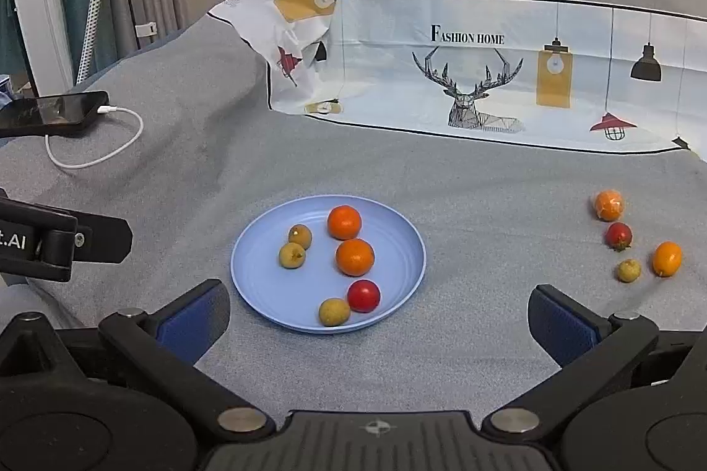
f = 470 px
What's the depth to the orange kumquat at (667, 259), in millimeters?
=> 435
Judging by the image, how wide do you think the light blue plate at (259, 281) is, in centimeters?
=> 19.8
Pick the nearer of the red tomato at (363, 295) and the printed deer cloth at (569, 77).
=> red tomato
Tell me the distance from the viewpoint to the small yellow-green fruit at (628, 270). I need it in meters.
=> 0.436
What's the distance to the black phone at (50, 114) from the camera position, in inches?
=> 16.3
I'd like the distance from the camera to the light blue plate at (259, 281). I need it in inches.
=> 17.8
